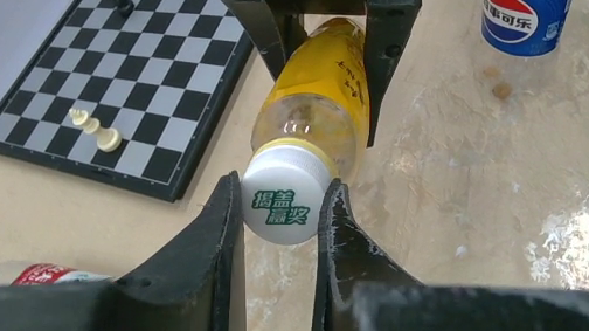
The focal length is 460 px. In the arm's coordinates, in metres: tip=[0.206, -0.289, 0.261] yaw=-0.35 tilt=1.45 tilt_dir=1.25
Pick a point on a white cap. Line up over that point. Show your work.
White cap: pixel (286, 179)
Where the gripper would land: (286, 191)
Error right in the image: about 0.004 m
Error up in the image: about -0.001 m
Image right, in the arm's axes = (cos(yaw), sin(yaw)) = (cos(-0.35), sin(-0.35)) = (0.939, -0.343)
Image up, in the arm's axes = (-sin(yaw), cos(yaw)) = (0.343, 0.939)
Move = error right * image right + error up * image up = 0.004 * (0.939, -0.343) + (-0.001) * (0.343, 0.939) = (0.003, -0.002) m
Target = tip + move = (0.206, -0.289) + (0.003, -0.002) = (0.209, -0.291) m
Distance to move = sqrt(0.003^2 + (-0.002)^2) = 0.004 m
Lined up before moving (within 0.02 m)? 0.004 < 0.02, so yes
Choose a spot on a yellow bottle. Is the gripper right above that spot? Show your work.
Yellow bottle: pixel (310, 132)
Where the gripper would land: (286, 191)
Error right in the image: about 0.007 m
Error up in the image: about 0.025 m
Image right, in the arm's axes = (cos(yaw), sin(yaw)) = (cos(-0.35), sin(-0.35)) = (0.939, -0.343)
Image up, in the arm's axes = (-sin(yaw), cos(yaw)) = (0.343, 0.939)
Move = error right * image right + error up * image up = 0.007 * (0.939, -0.343) + 0.025 * (0.343, 0.939) = (0.015, 0.021) m
Target = tip + move = (0.206, -0.289) + (0.015, 0.021) = (0.221, -0.268) m
Distance to move = sqrt(0.015^2 + 0.021^2) = 0.026 m
Lined up (within 0.02 m)? 0.026 >= 0.02, so no
